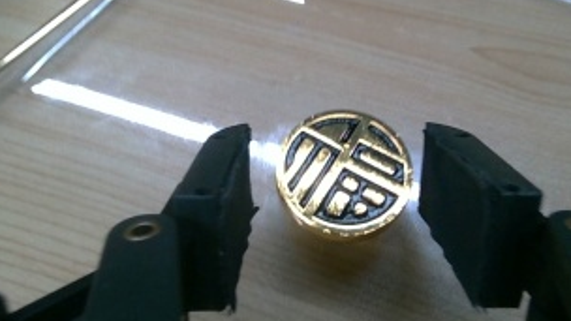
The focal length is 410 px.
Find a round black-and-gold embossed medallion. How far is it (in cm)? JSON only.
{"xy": [344, 171], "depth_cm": 8.8}
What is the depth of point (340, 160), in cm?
8.9
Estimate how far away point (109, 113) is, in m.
0.14
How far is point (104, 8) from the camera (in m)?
0.17
